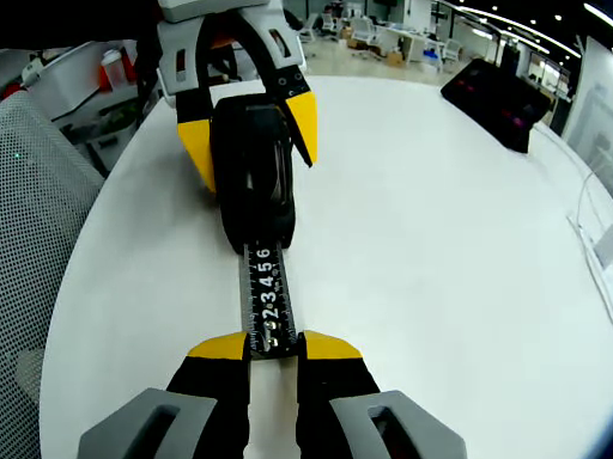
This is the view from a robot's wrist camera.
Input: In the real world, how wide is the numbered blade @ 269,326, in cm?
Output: 2.4 centimeters
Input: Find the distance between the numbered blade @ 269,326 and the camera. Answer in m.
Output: 0.118 meters
